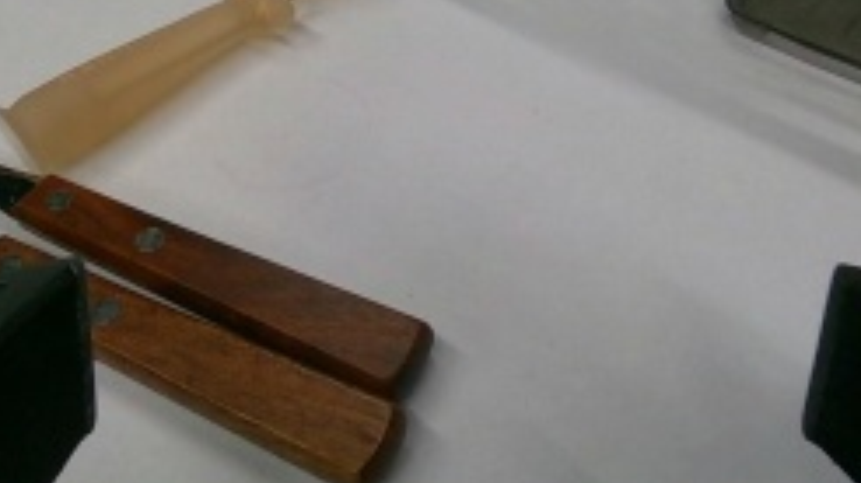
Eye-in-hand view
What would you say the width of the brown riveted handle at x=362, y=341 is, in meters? It measures about 0.014 m.
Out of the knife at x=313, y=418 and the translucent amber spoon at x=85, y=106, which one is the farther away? That's the translucent amber spoon.
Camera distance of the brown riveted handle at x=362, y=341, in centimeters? It's 13.6 cm away.
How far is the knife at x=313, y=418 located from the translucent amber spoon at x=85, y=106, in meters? I'd say 0.102 m.
